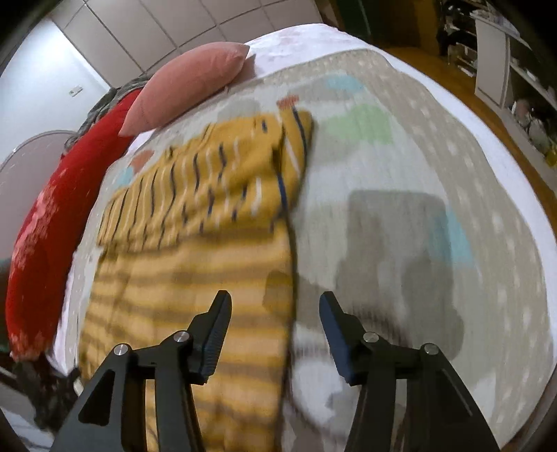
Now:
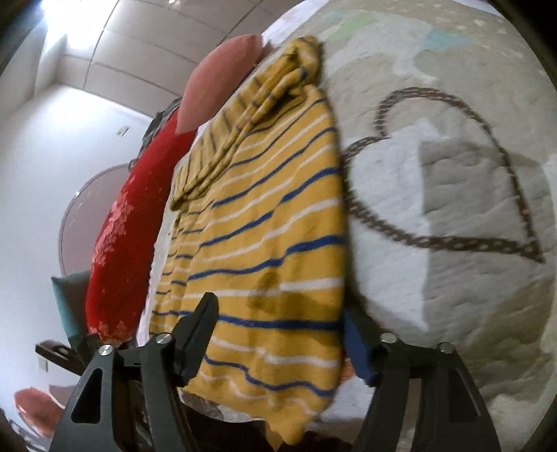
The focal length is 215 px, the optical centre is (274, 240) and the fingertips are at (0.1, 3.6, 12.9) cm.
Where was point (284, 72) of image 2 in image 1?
[257, 172]
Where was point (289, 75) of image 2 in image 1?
[264, 193]
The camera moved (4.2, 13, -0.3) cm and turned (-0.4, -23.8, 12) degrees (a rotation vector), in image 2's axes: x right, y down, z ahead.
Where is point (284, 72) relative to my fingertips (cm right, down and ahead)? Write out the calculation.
Match in image 1: (257, 172)
Lens distortion: too large to triangulate
Depth by eye: about 19.5 cm
Right of the camera: about 1.2 cm
Down from the camera: about -19.7 cm
From the fingertips = (right, down, depth) - fingertips = (1.2, -19.7, 19.5) - (0.1, 3.6, 12.9) = (1.1, -23.3, 6.6) cm
If I closed now, would that point be between the fingertips? no
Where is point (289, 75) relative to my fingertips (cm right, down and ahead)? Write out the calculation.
Match in image 1: (264, 193)
Lens distortion: too large to triangulate
Depth by eye: about 17.9 cm
Right of the camera: about 1.7 cm
Down from the camera: about -17.7 cm
From the fingertips = (right, down, depth) - fingertips = (1.7, -17.7, 17.9) - (0.1, 3.6, 12.9) = (1.6, -21.3, 5.0) cm
If I closed now, would that point be between the fingertips? no
